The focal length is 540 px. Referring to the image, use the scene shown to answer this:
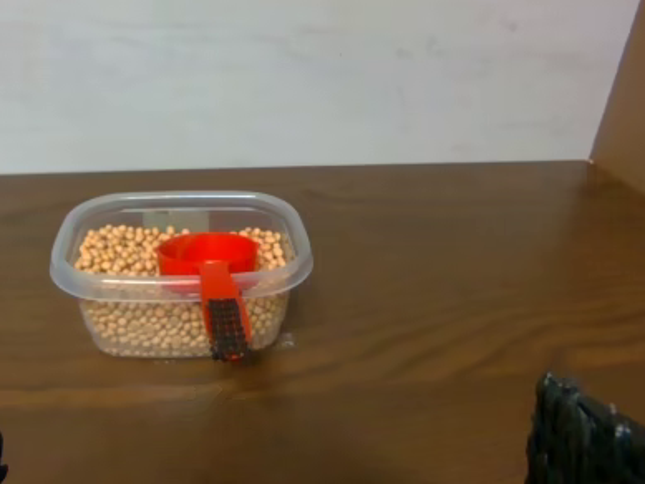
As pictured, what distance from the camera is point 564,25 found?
2.149ft

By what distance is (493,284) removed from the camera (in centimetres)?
45.4

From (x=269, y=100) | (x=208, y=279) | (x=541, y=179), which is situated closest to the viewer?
(x=208, y=279)

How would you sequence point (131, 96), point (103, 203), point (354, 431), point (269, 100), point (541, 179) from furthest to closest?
point (541, 179), point (269, 100), point (131, 96), point (103, 203), point (354, 431)

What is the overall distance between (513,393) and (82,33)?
0.493 metres

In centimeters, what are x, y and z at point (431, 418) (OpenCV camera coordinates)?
(6.3, 10.3, 32.3)

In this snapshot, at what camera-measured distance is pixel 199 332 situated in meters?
0.327

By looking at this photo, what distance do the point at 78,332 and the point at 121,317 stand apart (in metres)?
0.069

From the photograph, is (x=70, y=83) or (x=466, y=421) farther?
(x=70, y=83)

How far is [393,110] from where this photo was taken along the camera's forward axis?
0.646 metres

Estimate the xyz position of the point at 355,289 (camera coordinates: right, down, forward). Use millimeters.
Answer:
(25, 37, 433)

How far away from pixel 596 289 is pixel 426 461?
0.244 m

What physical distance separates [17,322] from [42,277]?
5.8 centimetres

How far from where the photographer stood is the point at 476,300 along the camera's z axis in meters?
0.433

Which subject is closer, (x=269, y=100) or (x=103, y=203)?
(x=103, y=203)

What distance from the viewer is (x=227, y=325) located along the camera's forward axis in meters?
0.247

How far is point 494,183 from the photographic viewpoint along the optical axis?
0.642 meters

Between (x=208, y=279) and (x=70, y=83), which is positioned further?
(x=70, y=83)

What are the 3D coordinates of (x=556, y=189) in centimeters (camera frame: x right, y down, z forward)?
(25.6, -5.8, 63.5)

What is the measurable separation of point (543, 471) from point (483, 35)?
0.615 metres

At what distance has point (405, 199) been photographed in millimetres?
585

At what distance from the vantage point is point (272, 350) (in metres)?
0.361

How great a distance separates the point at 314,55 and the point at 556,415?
54.7cm
